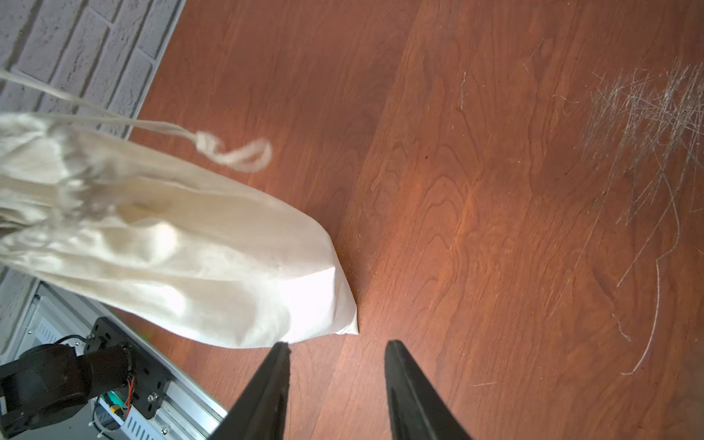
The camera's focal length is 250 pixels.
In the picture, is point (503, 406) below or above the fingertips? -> below
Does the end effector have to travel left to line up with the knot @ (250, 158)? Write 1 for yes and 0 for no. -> 1
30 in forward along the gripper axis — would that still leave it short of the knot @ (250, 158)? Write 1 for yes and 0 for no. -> 0
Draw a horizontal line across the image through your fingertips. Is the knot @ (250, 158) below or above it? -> above
